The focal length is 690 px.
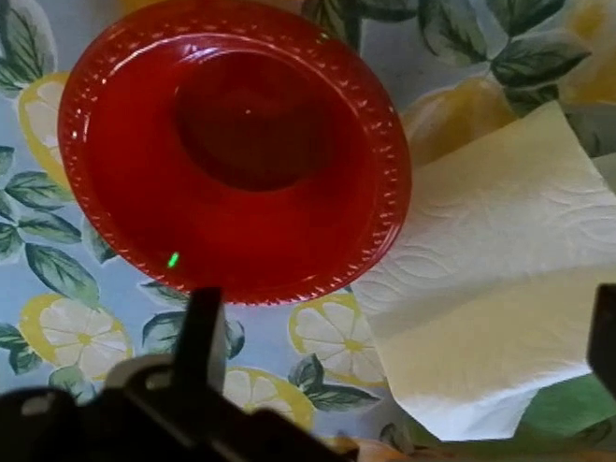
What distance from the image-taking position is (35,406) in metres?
0.105

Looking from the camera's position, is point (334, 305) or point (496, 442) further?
point (496, 442)

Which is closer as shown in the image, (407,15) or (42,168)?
(407,15)

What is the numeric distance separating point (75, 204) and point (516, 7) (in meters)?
0.238

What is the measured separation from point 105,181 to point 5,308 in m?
0.174

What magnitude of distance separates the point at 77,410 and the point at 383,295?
23.0cm

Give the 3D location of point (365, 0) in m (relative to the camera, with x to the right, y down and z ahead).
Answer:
(0.023, -0.092, 0.275)

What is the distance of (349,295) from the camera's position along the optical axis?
1.219ft

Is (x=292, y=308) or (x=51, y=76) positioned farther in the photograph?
(x=292, y=308)

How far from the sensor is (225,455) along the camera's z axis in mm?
89

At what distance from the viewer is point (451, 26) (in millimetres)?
276

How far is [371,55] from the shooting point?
0.288 meters

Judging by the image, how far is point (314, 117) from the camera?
0.308 metres

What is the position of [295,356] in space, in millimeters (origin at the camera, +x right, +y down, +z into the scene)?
(-8, 75, 412)

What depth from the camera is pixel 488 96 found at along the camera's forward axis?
11.48 inches

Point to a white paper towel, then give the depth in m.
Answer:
[514, 267], 0.295 m

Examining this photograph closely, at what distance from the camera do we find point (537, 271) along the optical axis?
293 mm

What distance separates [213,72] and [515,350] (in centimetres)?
17.9
